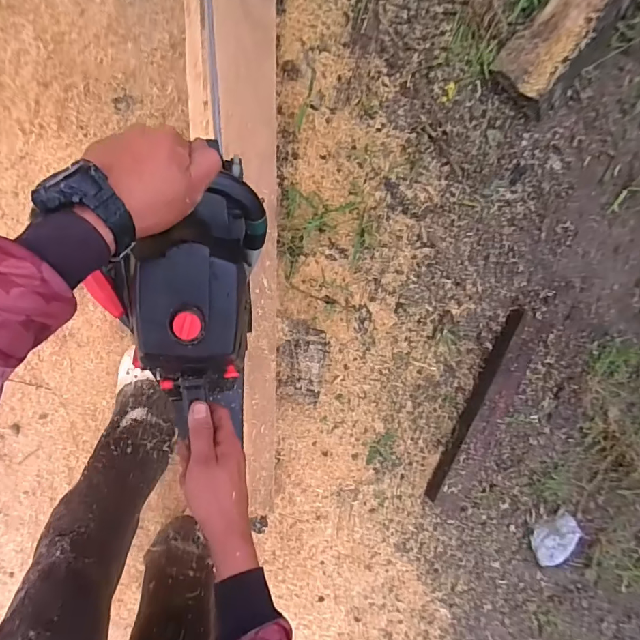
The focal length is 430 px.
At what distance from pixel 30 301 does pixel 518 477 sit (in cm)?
130.2

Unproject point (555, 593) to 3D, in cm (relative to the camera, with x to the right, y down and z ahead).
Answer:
(68.4, 82.3, 137.5)

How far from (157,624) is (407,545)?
2.606 feet

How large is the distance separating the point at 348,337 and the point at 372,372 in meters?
0.112

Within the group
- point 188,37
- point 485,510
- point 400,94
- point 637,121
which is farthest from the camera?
point 485,510

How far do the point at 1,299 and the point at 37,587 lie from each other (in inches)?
12.97

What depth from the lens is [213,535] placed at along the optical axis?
39.4cm

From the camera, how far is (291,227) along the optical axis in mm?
914

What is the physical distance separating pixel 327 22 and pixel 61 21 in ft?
1.665

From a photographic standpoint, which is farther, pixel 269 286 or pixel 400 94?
pixel 400 94

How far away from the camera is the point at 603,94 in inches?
43.34

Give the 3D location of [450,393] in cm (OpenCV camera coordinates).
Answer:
(32.0, 19.2, 116.0)

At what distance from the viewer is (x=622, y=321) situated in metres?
1.240

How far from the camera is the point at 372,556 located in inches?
46.34

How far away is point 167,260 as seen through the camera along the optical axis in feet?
1.271

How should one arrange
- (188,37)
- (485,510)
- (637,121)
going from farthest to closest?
(485,510) > (637,121) > (188,37)

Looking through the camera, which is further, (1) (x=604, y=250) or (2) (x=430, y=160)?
(1) (x=604, y=250)

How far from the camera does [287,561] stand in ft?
3.586

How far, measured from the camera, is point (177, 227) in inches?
16.26

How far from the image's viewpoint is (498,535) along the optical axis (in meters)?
1.279

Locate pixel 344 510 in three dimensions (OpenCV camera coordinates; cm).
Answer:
(5.4, 49.9, 112.9)

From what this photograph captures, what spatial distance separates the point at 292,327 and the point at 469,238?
47.8cm

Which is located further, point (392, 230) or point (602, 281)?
point (602, 281)
